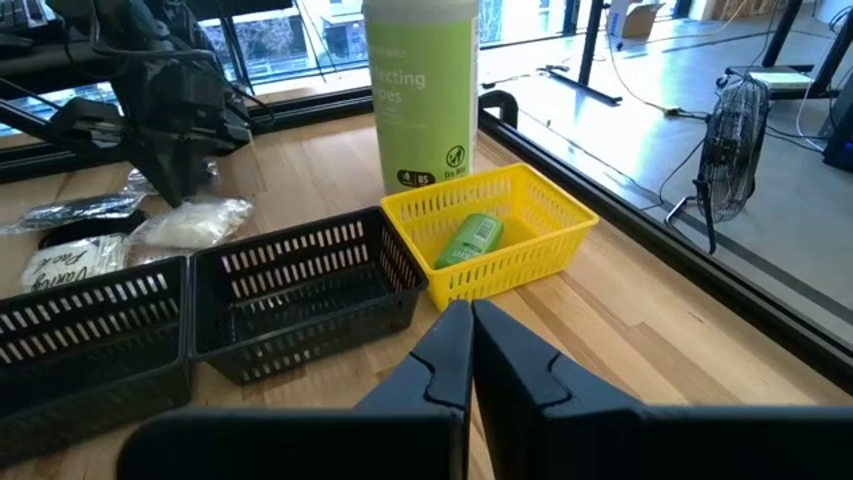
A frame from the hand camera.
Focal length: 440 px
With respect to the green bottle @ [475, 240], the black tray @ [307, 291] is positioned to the left in the frame.
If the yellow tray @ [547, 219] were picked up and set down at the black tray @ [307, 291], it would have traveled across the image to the left.
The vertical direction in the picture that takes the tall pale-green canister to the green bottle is down.
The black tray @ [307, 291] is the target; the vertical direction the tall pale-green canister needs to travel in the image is down.
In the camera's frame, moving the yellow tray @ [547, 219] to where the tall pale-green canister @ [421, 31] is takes 11.4 centimetres to the left, 15.3 centimetres up and 4.3 centimetres back.
